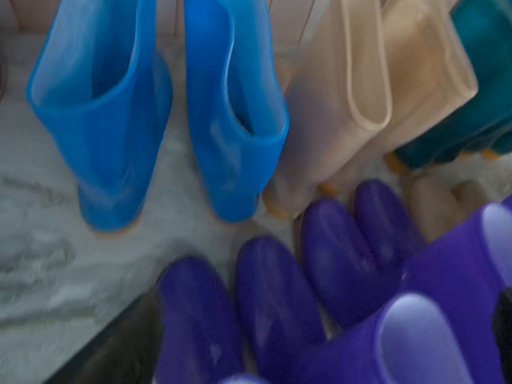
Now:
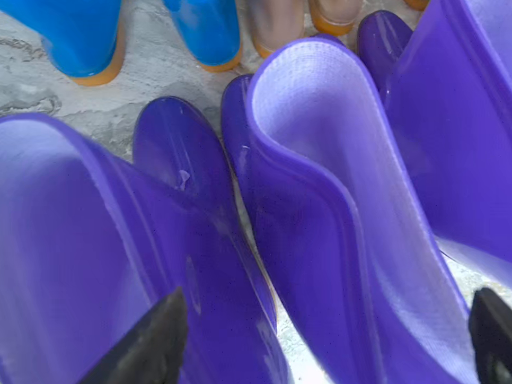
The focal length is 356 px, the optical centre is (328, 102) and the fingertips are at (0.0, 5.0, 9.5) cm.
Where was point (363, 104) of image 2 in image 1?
[449, 350]
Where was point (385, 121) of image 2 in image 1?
[459, 356]
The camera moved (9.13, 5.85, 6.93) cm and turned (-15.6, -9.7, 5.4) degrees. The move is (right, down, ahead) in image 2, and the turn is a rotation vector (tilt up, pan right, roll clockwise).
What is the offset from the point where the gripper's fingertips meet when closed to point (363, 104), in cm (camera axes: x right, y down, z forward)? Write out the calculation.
In image 1: (449, 350)
Lens distortion: small
Without the rotation = (449, 350) rotated by (15.6, 9.7, -5.4) degrees = (517, 225)
Parallax in x = 517 - 363 = 154 px
Pixels from centre = 517 - 328 = 189 px
Depth = (focal length * move right - pixels from centre * move ahead) / parallax = (356 * 9.13 - 189 * 6.93) / 154 = (3250.28 - 1309.77) / 154 = 1940.51 / 154 = 12.6 cm
Right of the camera = (x - centre x) * depth / focal length = (363 - 328) * 12.6 / 356 = 1.2 cm
Down from the camera = (y - centre y) * depth / focal length = (104 - 102) * 12.6 / 356 = 0.1 cm
Offset = (right, down, depth) - fingertips = (1.2, 0.1, 12.6) - (0.0, 5.0, 9.5) = (1.2, -4.9, 3.1) cm
Between the fingers? no
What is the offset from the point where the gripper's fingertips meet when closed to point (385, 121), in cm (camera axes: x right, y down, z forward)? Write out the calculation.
In image 1: (459, 356)
Lens distortion: small
Without the rotation = (459, 356) rotated by (15.6, 9.7, -5.4) degrees = (527, 230)
Parallax in x = 527 - 385 = 142 px
Pixels from centre = 527 - 328 = 199 px
Depth = (focal length * move right - pixels from centre * move ahead) / parallax = (356 * 9.13 - 199 * 6.93) / 142 = (3250.28 - 1379.07) / 142 = 1871.21 / 142 = 13.2 cm
Right of the camera = (x - centre x) * depth / focal length = (385 - 328) * 13.2 / 356 = 2.1 cm
Down from the camera = (y - centre y) * depth / focal length = (121 - 102) * 13.2 / 356 = 0.7 cm
Offset = (right, down, depth) - fingertips = (2.1, 0.7, 13.2) - (0.0, 5.0, 9.5) = (2.1, -4.3, 3.7) cm
Between the fingers? no
